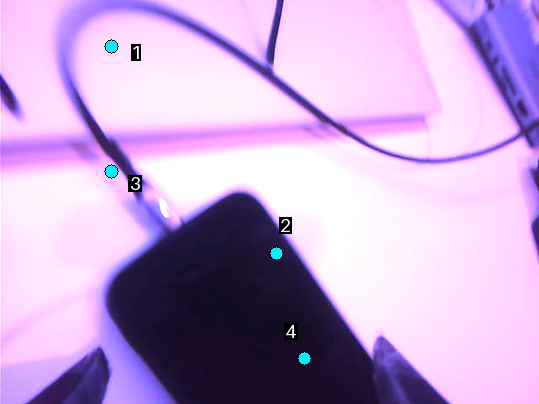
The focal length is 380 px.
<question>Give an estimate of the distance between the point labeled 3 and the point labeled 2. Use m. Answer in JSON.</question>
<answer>{"value_m": 0.081}</answer>
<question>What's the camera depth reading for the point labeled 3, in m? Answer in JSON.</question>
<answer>{"value_m": 0.164}</answer>
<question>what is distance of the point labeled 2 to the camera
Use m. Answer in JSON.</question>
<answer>{"value_m": 0.178}</answer>
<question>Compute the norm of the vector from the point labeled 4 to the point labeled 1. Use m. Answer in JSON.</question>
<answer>{"value_m": 0.159}</answer>
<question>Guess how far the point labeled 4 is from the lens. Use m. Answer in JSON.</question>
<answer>{"value_m": 0.172}</answer>
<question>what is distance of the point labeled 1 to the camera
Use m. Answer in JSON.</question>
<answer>{"value_m": 0.162}</answer>
